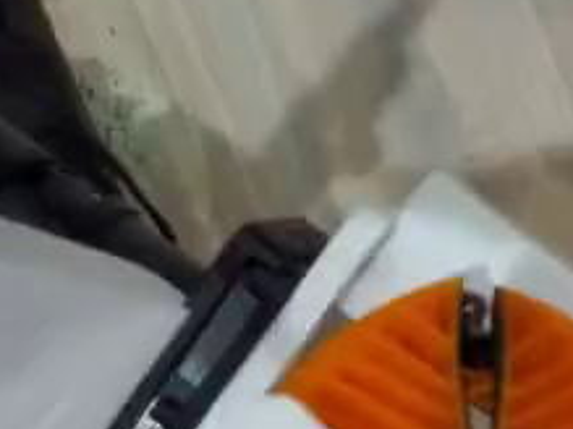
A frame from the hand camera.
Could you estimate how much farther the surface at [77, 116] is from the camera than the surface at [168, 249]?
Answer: Looks like 193 millimetres.
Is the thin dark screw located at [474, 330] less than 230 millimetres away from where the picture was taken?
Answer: yes
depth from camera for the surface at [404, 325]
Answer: 161 millimetres.
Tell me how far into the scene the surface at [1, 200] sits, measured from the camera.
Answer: Estimated at 239 millimetres.
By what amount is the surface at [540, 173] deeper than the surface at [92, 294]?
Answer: Looks like 185 millimetres.
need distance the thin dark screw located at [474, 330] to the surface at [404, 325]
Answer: About 14 millimetres, straight-line.
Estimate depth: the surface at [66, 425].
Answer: The camera is 215 millimetres from the surface at [66, 425].
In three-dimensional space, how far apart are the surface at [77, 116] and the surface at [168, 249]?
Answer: Straight line: 209 millimetres.
